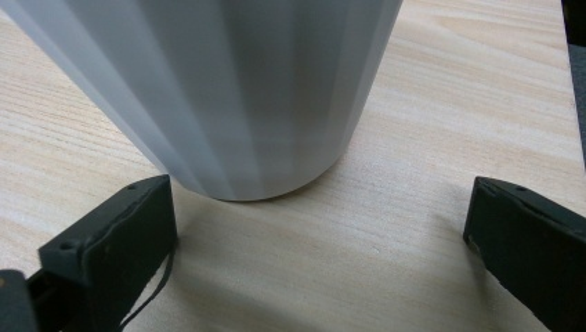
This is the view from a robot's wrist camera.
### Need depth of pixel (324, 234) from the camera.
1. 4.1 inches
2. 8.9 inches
1

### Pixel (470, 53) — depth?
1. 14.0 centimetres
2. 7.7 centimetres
1

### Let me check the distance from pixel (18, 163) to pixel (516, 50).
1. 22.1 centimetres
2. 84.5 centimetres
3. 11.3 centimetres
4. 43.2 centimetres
1

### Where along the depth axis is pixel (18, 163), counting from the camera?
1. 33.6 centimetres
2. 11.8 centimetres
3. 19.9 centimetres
2

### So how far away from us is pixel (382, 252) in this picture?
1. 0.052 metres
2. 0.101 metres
2

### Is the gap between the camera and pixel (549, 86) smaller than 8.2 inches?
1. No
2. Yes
2

